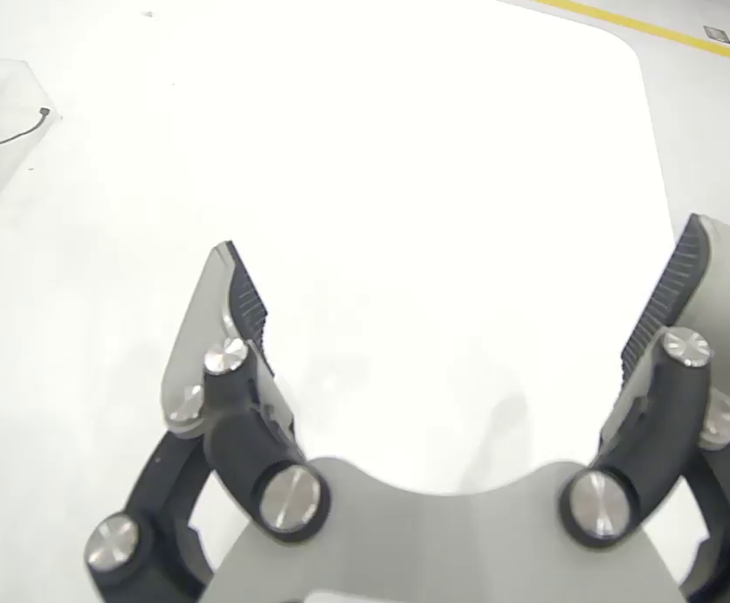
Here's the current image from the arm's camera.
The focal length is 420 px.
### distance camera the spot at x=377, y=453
21.7 centimeters

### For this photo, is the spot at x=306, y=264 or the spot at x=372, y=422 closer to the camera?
the spot at x=372, y=422

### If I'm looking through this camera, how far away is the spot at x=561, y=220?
27.4 centimeters

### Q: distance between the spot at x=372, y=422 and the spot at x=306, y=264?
9.7 centimeters

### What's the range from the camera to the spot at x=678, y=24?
159.5 centimeters

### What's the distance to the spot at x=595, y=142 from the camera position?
30.6 centimeters

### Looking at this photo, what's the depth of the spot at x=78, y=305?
24.2 centimeters

